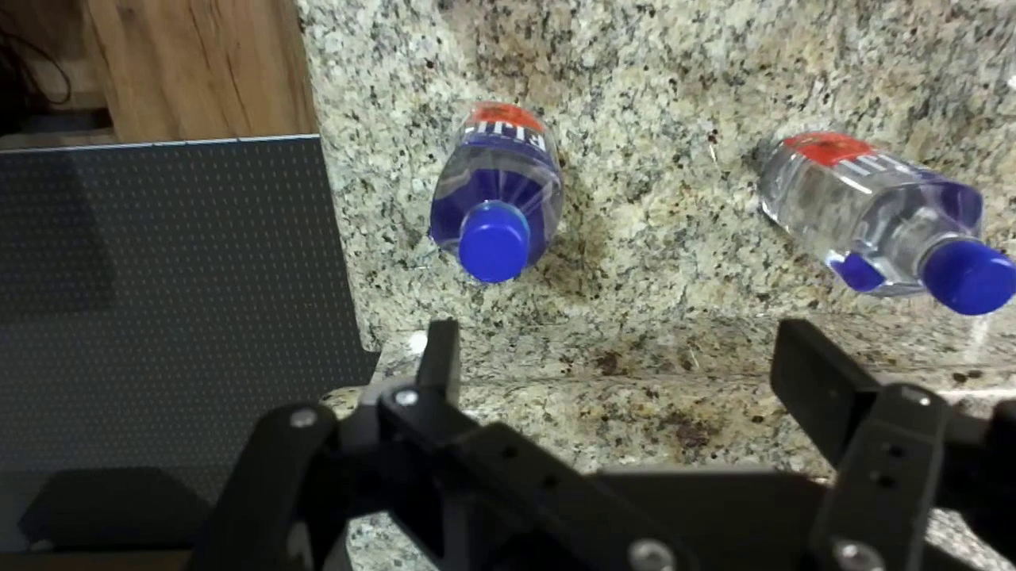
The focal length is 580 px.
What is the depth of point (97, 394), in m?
1.57
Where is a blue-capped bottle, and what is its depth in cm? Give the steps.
Location: (500, 183)
Opposite edges: (443, 168), (558, 221)
Span in pixels = √((558 - 443)² + (221 - 168)²) = 127 px
Real span ≈ 6.1 cm
Depth = focal length × real span / span in pixels = 580 × 6.1 / 127 = 27.9 cm
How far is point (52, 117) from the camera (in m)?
1.23
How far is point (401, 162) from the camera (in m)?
0.41
